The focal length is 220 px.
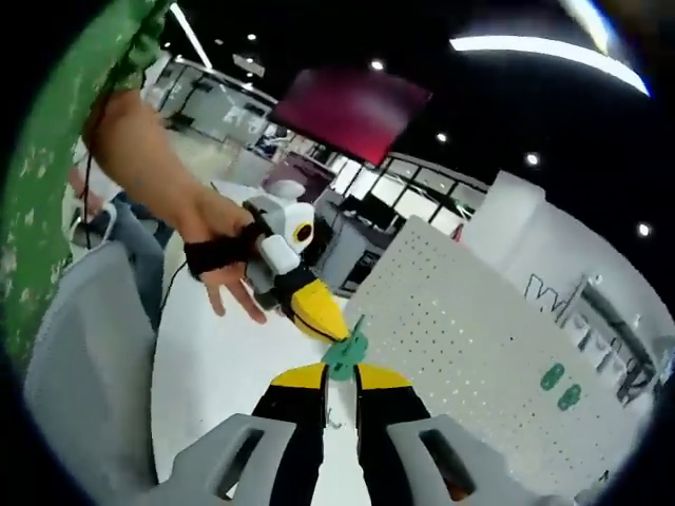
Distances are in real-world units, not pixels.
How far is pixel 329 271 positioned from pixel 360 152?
197.2 cm

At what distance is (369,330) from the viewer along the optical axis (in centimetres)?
49.3

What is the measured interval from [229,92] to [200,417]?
6435 mm

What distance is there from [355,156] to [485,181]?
3.571 m

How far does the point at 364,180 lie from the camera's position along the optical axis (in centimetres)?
553.0

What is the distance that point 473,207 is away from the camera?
3190 mm

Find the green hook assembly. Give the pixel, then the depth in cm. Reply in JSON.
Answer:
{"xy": [345, 350], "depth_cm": 15.4}

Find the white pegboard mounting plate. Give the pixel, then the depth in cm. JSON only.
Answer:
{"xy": [463, 347], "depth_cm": 31.5}

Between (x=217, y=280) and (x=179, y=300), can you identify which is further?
(x=179, y=300)

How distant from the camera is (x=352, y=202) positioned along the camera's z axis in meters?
2.955

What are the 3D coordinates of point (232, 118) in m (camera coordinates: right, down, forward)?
(-2.764, -3.645, 4.349)

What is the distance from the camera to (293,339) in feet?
1.560

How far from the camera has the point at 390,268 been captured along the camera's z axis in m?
0.503

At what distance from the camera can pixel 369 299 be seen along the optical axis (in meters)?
0.525

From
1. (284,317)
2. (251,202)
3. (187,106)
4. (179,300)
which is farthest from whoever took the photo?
(187,106)

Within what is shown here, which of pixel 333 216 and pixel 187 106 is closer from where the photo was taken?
pixel 333 216

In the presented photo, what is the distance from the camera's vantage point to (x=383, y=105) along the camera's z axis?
1.856 feet

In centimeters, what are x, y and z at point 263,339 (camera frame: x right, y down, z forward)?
(-16.1, 16.3, 42.2)

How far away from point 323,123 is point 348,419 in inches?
33.11
